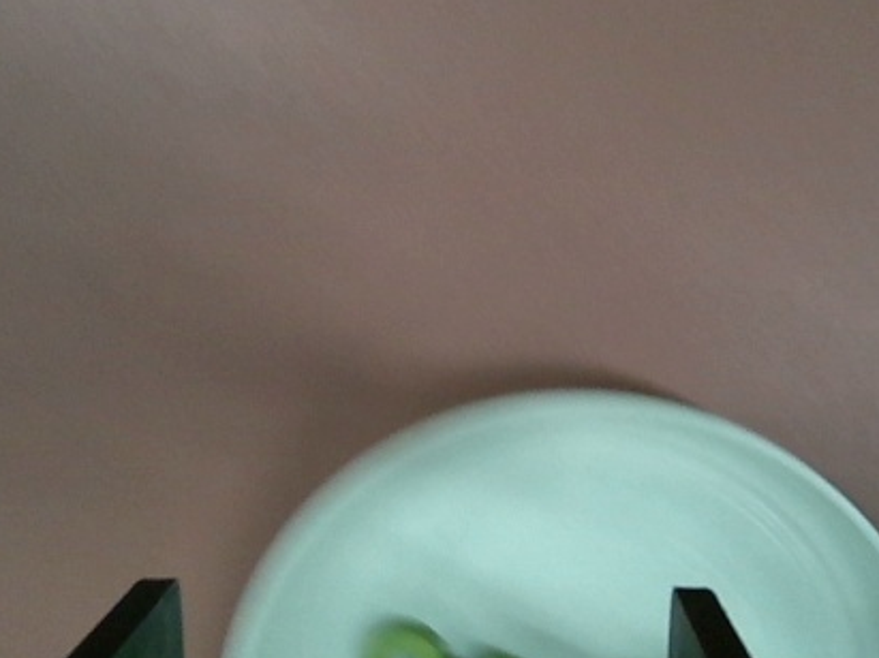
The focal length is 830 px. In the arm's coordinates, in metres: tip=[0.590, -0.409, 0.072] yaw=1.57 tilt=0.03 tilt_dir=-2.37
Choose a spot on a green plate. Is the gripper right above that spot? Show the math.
Green plate: at (527, 528)
Going straight down, the gripper lands at: (448, 517)
Error right in the picture ≈ 0.022 m
Error up in the picture ≈ -0.004 m
Picture right, in the arm's axes = (cos(yaw), sin(yaw)) = (cos(1.57), sin(1.57)) = (0.001, 1.000)
Picture up, in the arm's axes = (-sin(yaw), cos(yaw)) = (-1.000, 0.001)
Move = error right × picture right + error up × picture up = 0.022 × (0.001, 1.000) + (-0.004) × (-1.000, 0.001) = (0.004, 0.022) m
Goal = tip + move = (0.590, -0.409) + (0.004, 0.022) = (0.594, -0.387) m
Length of the move = √(0.004² + 0.022²) = 0.022 m
Lined up (within 0.02 m)? 0.022 ≥ 0.02, so no
